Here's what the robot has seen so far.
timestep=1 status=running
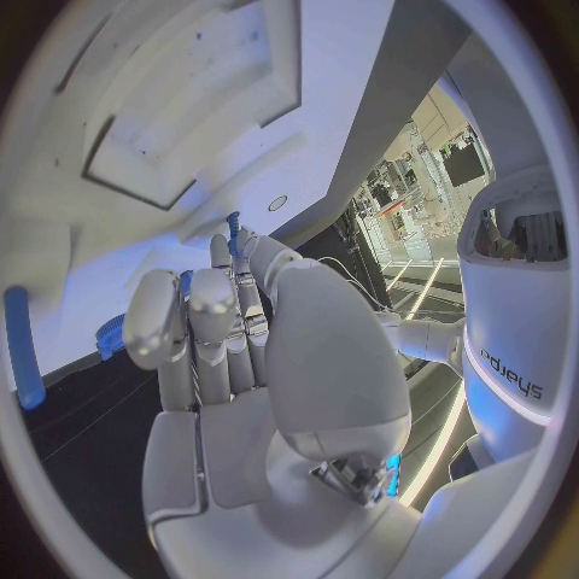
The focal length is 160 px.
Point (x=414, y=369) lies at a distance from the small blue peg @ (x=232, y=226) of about 417.4cm.
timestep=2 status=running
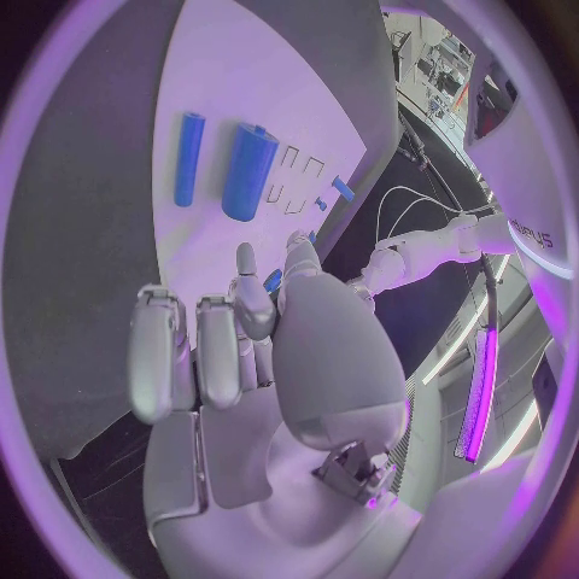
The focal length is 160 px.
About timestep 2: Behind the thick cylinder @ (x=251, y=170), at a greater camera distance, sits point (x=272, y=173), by 4.8cm.
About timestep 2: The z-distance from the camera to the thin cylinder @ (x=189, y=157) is 8.1cm.
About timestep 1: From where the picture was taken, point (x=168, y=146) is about 3.5cm away.
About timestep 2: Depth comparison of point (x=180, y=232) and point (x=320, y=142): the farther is point (x=320, y=142).
